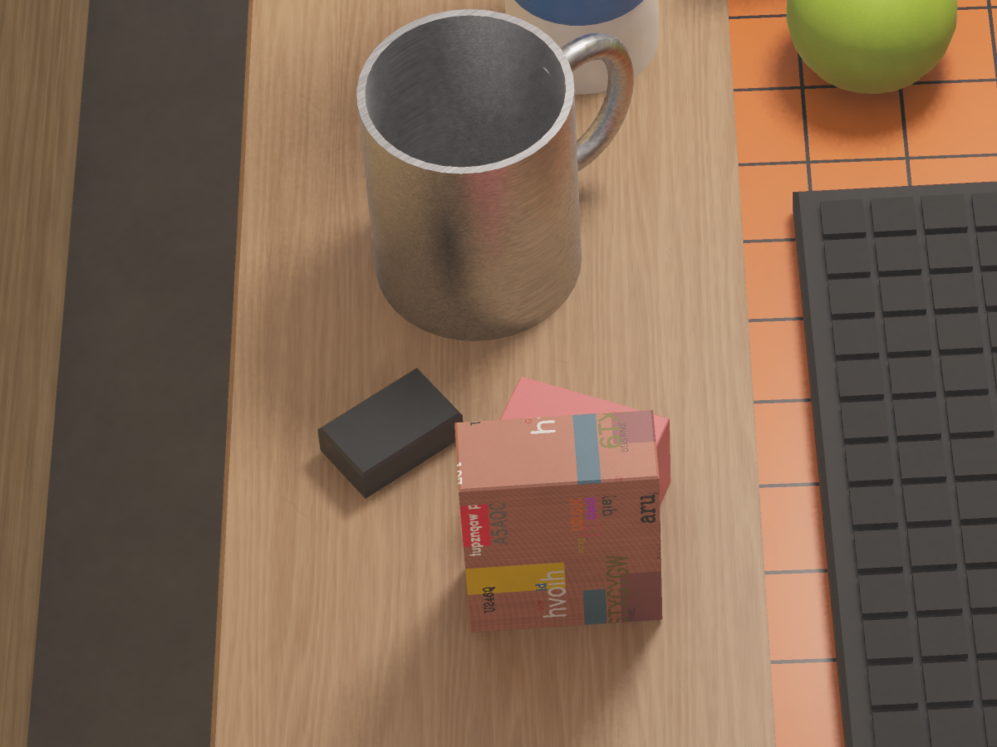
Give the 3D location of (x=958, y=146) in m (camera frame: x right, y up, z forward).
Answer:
(0.177, 0.088, 1.582)

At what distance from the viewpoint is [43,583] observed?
2.61 metres

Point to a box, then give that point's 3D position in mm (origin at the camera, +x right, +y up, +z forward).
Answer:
(560, 519), at (21, -50, 1403)

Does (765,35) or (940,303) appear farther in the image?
(765,35)

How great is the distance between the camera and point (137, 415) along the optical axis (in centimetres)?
268.6

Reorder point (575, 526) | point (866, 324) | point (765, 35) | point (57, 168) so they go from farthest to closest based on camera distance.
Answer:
point (57, 168), point (765, 35), point (866, 324), point (575, 526)

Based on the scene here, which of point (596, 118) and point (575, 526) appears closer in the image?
point (575, 526)

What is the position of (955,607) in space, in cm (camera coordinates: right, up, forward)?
(16.0, -8.2, 143.2)

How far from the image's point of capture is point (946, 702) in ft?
4.63

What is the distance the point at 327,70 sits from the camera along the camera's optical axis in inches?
63.77

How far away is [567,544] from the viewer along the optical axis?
141.4 cm

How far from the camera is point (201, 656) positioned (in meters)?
2.57

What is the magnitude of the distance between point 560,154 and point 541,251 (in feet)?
0.15

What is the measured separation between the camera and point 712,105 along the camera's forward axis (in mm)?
1600

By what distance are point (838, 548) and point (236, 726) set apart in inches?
8.72

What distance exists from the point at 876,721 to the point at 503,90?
0.29 meters

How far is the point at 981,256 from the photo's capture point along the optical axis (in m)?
1.53

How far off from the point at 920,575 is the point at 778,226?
180 mm
